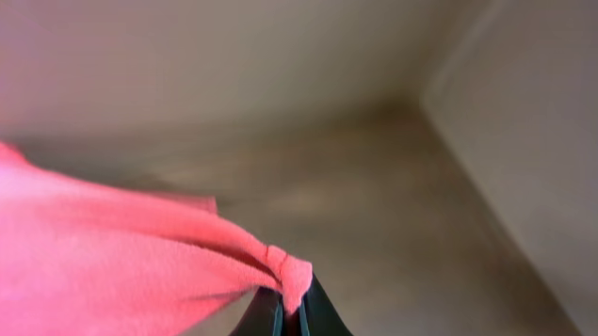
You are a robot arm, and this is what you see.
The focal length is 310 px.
> I want to know how far pixel (x=319, y=161) is from the camera. In centimeters, please. Format: JSON
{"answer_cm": 65.3}
> How far from pixel (x=519, y=120) is pixel (x=226, y=112) (centimeters)? Format: JSON
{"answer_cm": 50.9}
> How far away from the viewer does pixel (x=226, y=112) sit (centimeters)? Format: JSON
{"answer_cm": 51.9}
